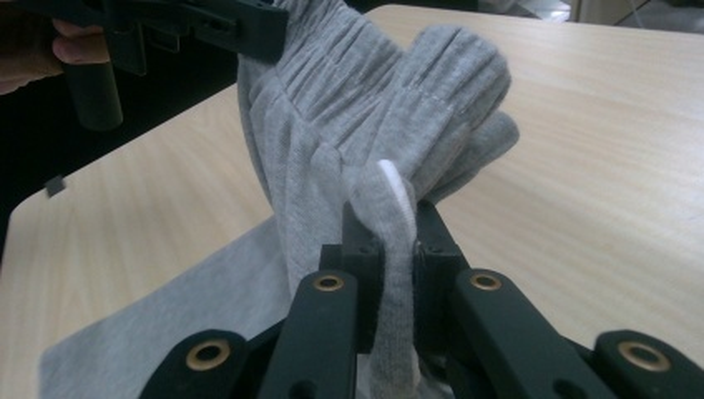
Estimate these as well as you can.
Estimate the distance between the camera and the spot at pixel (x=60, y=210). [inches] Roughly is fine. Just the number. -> 15
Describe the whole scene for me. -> A black gripper is pinching a piece of grey fabric with gathered sections over a light wood-grain table. Part of the fabric lies flat on the table, and a hand holding another black device is visible at the upper left.
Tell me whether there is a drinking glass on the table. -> No, there isn't.
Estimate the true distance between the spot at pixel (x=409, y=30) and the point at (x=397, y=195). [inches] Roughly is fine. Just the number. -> 17
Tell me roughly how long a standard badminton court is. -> About 13.4 metres
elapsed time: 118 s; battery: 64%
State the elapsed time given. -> 118 s
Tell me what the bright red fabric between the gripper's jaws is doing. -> The fabric between the jaws is grey, not bright red, and it is being pinched and held up.
